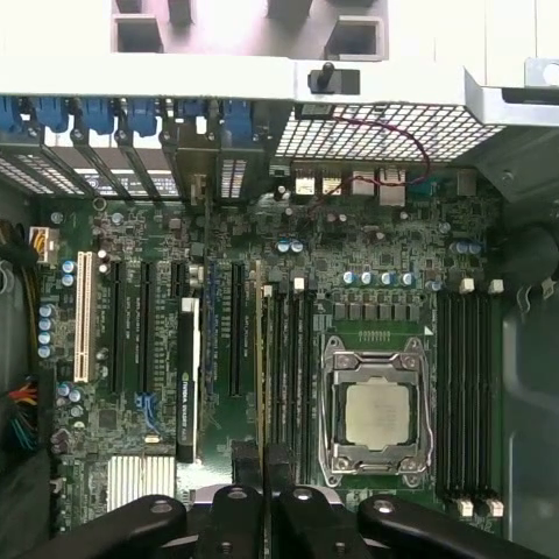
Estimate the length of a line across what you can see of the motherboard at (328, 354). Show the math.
True size ≈ 31.5 cm
Edge pixels: (41, 362), (498, 350)
Size in the image = √((498 − 41)² + (362 − 350)²) = 457 px
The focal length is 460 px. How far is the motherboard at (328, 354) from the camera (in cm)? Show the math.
Depth = focal length × true size / size in the image = 460 × 31.5 / 457 = 31.7 cm
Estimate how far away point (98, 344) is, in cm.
31.3
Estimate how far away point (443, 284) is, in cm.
32.0
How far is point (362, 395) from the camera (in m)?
0.310
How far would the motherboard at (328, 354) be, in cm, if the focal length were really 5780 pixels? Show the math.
Depth = focal length × true size / size in the image = 5780 × 31.5 / 457 = 398.4 cm
